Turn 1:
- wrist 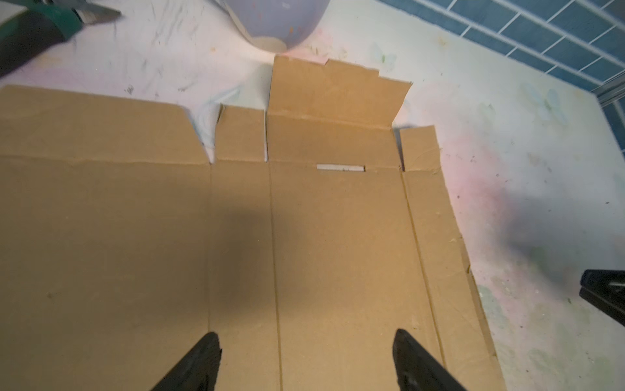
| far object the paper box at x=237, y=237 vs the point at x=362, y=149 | point at x=362, y=149 |
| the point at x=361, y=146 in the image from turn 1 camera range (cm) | 25.9 |
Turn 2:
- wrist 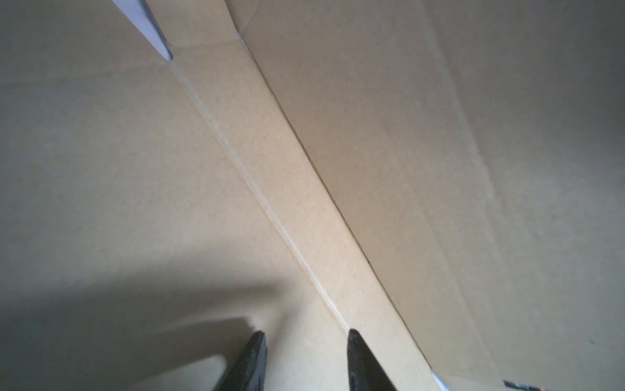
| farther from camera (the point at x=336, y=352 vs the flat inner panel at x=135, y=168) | point at x=336, y=352 |
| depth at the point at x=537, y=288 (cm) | 10.9 |
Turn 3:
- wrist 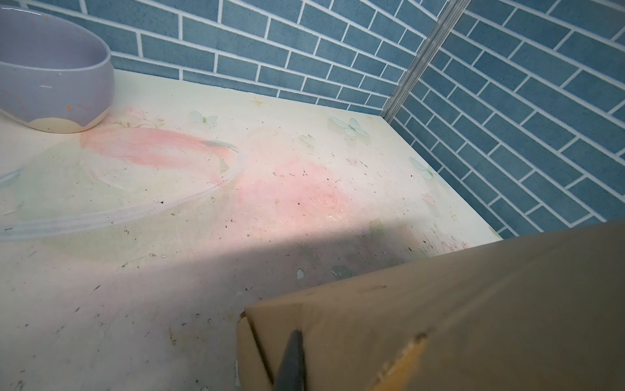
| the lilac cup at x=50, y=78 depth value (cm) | 19.7 |
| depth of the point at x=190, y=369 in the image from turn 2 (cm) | 8.8 |
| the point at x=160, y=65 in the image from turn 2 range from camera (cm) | 10.3 |
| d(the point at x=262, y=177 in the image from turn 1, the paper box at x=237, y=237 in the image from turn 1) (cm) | 5.8 |
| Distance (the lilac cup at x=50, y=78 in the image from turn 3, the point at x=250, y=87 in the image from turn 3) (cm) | 37.4 |
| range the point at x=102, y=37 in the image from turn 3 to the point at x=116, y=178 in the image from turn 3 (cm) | 28.4 |
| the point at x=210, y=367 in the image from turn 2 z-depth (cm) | 9.3 |
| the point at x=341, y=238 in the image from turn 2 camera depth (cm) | 15.7 |
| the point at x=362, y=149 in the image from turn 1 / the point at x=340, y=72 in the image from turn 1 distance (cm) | 8.0 |
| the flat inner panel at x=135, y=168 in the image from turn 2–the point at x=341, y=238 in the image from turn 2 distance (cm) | 12.1 |
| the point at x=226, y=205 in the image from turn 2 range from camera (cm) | 10.9 |
